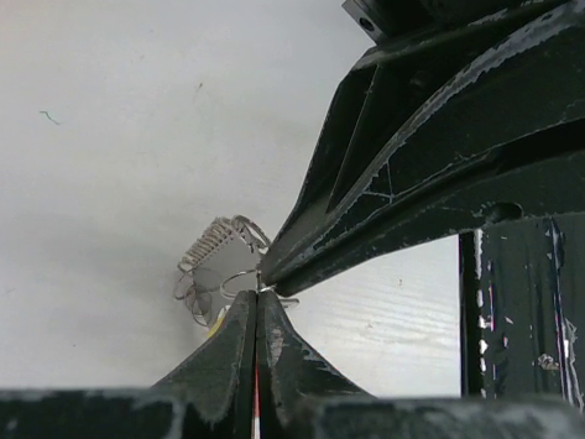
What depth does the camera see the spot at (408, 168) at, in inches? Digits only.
5
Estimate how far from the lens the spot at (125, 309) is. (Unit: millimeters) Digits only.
298
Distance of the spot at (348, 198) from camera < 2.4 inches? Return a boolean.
False
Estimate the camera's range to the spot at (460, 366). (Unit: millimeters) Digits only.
328
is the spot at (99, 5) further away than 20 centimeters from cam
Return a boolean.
True
